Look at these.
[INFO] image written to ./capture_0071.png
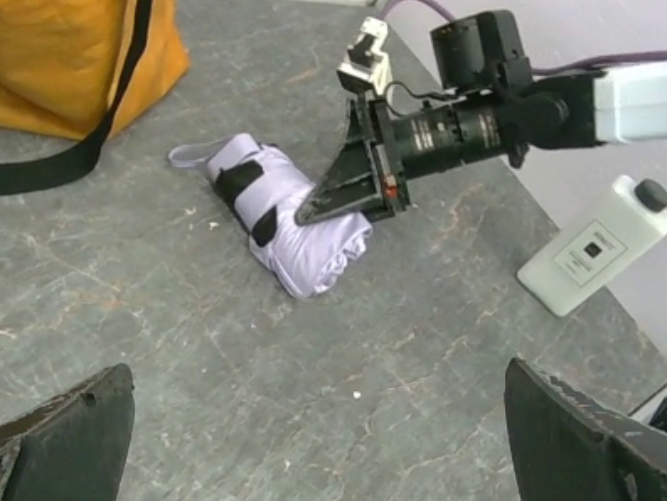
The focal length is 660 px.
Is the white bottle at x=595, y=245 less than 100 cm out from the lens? Yep.
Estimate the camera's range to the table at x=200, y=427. About 47.9 cm.
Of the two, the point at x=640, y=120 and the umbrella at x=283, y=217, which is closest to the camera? The point at x=640, y=120.
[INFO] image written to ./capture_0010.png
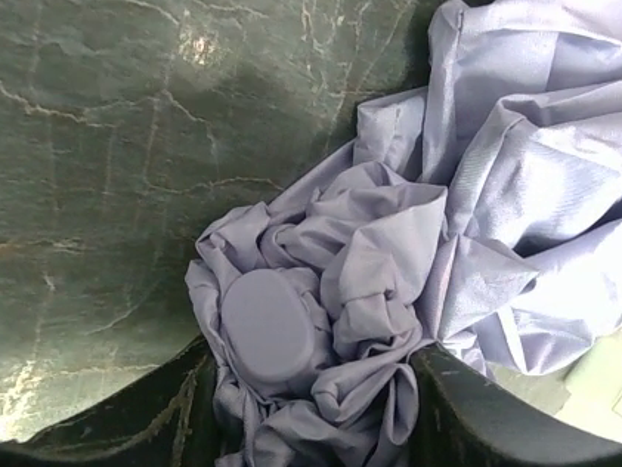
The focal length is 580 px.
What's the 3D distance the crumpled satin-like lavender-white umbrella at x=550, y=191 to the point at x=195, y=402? About 9.1 cm.
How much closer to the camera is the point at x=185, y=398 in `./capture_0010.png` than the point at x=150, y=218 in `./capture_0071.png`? 48.1 cm.
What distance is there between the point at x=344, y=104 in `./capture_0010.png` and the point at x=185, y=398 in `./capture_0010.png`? About 7.4 cm.
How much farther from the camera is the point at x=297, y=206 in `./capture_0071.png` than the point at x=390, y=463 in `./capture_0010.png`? 48.9 cm.
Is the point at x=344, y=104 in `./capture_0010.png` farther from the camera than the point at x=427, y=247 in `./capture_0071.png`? Nope.
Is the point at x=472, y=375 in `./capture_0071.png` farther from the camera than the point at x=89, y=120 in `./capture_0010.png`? Yep.
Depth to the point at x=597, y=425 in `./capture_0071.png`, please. About 10.3 cm.
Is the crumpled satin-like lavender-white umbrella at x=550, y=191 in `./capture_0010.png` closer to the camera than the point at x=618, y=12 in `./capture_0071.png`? Yep.
